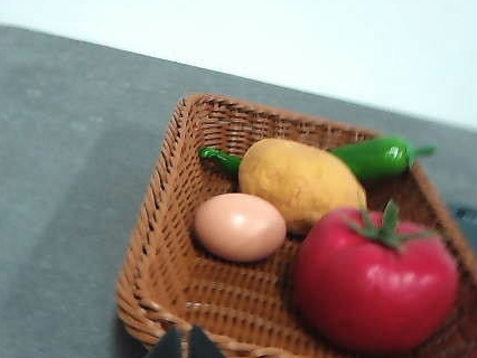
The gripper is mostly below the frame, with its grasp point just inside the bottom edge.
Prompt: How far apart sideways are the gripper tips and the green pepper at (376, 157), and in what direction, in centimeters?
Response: 14.3 cm to the right

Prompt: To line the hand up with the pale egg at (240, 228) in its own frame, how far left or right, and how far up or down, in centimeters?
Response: 3.2 cm to the right; 4.2 cm down

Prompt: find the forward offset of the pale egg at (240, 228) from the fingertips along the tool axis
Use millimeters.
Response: 181 mm

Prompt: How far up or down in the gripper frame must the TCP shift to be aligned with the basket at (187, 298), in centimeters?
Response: 7.3 cm down

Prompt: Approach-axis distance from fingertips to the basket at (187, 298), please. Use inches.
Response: 6.0 in

